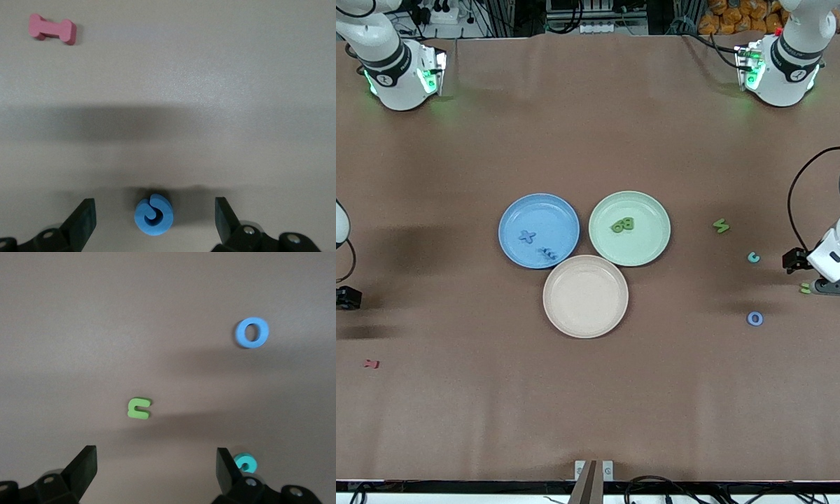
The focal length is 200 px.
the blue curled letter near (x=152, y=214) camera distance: 16.8 centimetres
